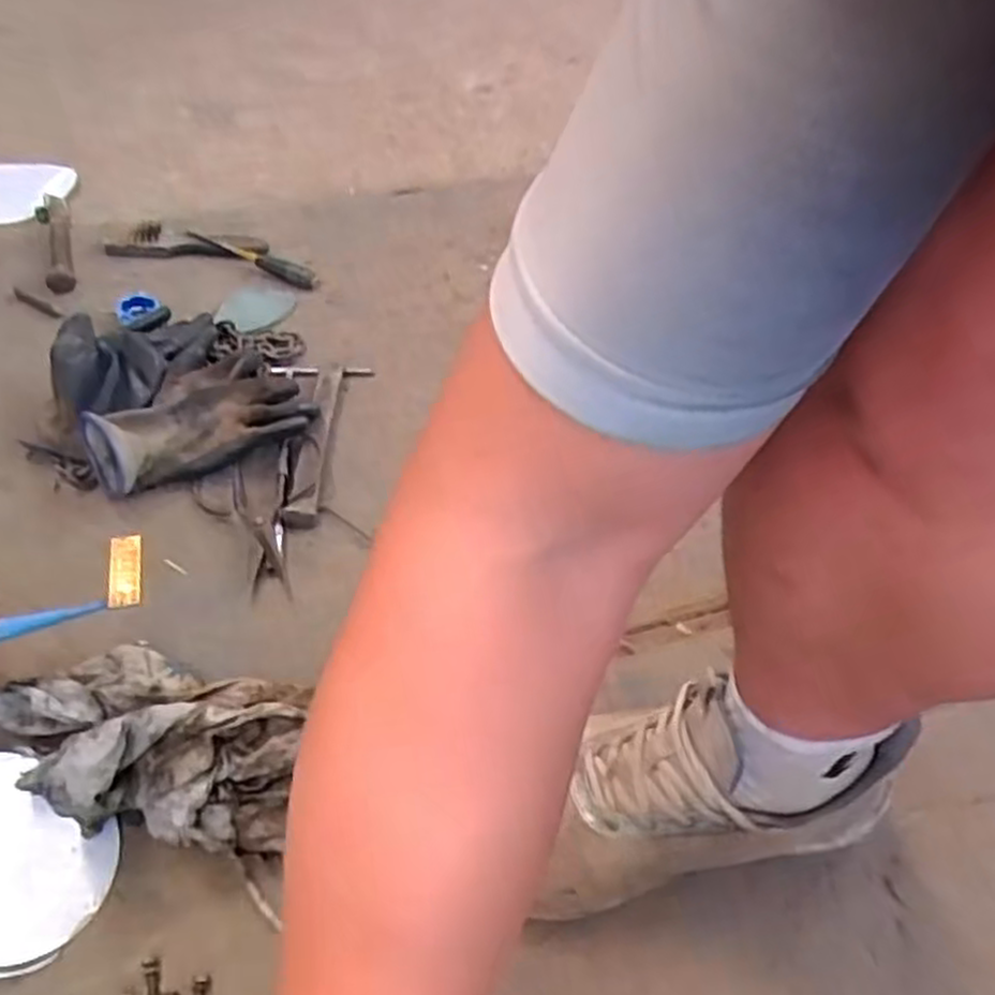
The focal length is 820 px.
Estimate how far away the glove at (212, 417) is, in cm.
81.7
